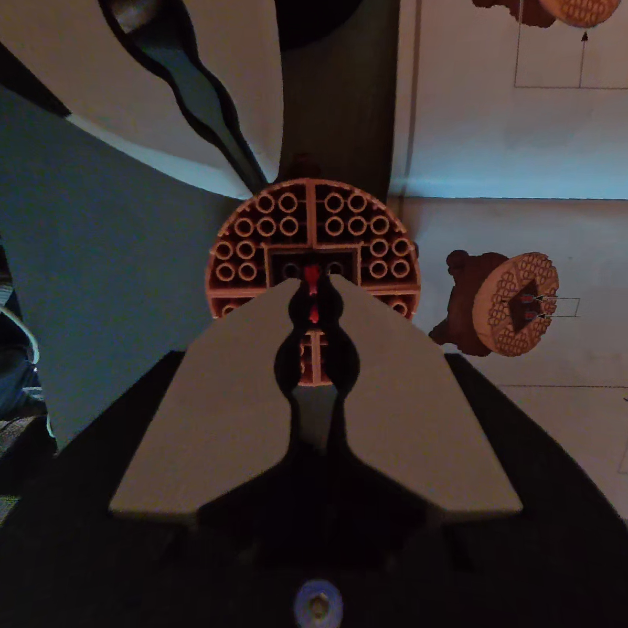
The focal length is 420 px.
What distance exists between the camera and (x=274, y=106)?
12.6 cm

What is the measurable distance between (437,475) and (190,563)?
0.039 m

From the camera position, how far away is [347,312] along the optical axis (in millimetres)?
107

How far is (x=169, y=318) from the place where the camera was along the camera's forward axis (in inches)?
8.82

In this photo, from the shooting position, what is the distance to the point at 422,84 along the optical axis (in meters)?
0.174

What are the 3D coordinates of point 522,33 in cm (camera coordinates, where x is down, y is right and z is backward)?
(-11.2, 8.4, -16.9)

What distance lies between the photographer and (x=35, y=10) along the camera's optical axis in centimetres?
9.3

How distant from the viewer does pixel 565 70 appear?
0.172 meters

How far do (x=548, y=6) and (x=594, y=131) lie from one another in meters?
0.053

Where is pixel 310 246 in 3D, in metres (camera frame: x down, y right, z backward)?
(-0.024, -0.001, -0.152)

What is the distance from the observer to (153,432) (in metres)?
0.076

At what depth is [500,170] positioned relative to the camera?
7.35 inches

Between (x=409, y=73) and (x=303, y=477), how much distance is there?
0.688 feet

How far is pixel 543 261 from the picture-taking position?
207mm

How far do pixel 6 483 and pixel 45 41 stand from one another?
1.345ft

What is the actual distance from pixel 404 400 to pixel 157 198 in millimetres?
166

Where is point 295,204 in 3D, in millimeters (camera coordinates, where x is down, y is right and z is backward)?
(-38, -6, -148)
